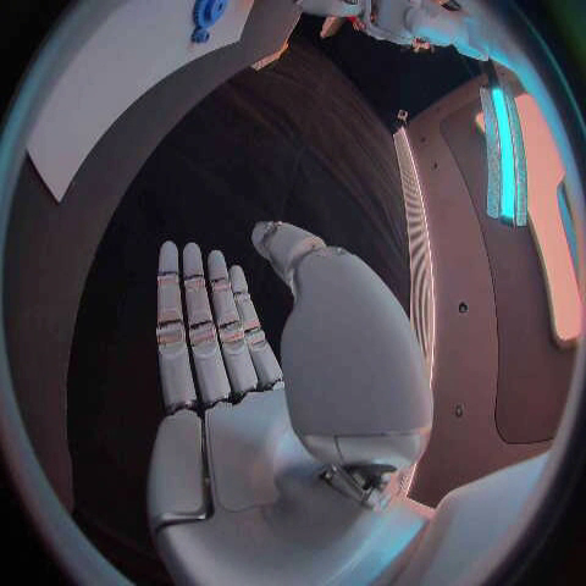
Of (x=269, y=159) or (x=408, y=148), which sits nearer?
(x=269, y=159)

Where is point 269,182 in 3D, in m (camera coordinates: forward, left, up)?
(0.723, 0.092, 0.422)

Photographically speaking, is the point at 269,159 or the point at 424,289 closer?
the point at 269,159

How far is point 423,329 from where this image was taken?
1.189 m

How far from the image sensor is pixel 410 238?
4.560 feet

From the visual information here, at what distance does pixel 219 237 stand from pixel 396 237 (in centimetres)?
144.9

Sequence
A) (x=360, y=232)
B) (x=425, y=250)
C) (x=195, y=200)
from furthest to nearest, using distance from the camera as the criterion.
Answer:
(x=425, y=250) > (x=360, y=232) > (x=195, y=200)

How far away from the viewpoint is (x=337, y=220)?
3.015ft

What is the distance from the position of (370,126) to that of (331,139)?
0.973 metres

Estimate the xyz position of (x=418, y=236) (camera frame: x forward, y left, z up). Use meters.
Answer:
(1.378, -1.357, 0.472)

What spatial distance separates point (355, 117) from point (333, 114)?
0.417 metres

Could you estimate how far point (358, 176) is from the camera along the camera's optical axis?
1.083 metres

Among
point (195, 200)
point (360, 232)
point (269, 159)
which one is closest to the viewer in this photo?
point (195, 200)

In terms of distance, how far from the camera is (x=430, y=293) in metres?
1.245

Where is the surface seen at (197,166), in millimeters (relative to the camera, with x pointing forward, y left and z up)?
(555, 383, 423)

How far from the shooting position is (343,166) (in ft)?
3.303

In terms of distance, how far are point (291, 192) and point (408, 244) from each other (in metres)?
1.378

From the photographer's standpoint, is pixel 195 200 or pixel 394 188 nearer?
pixel 195 200

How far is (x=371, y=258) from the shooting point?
1.052 meters

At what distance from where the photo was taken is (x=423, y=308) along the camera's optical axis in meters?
1.231

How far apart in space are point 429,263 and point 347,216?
1.114 metres

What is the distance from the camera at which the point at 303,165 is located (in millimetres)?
829

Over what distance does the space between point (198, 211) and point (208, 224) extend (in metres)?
0.054
